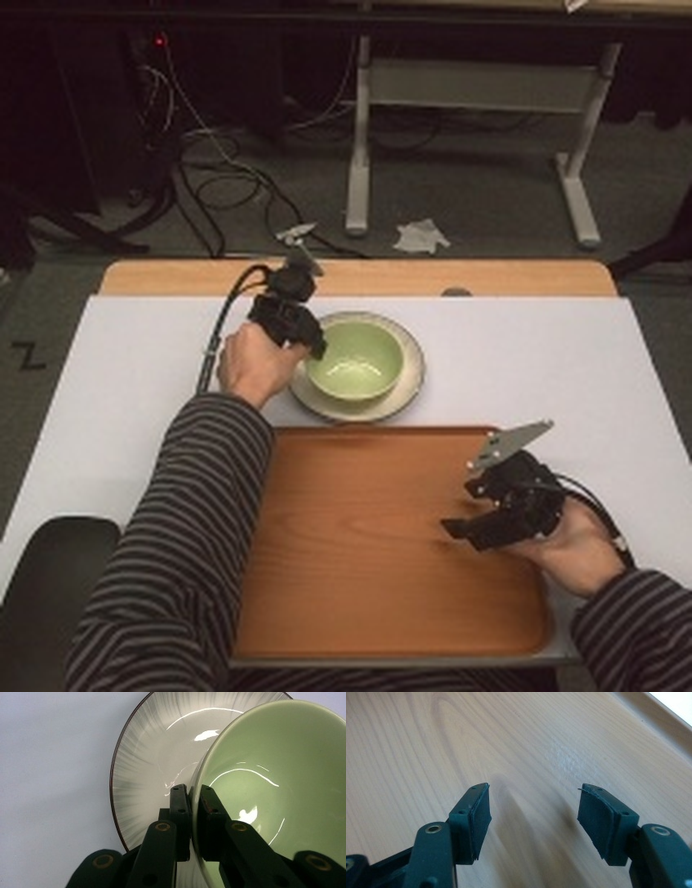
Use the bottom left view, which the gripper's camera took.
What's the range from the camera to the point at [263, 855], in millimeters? Somewhere near 57 mm.
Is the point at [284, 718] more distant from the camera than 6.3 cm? Yep.
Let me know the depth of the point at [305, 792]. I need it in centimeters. Its depth is about 17.2 cm.
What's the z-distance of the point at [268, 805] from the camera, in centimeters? Its depth is about 18.4 cm.
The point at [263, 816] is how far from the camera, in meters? About 0.184 m from the camera.
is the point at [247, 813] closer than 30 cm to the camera Yep.
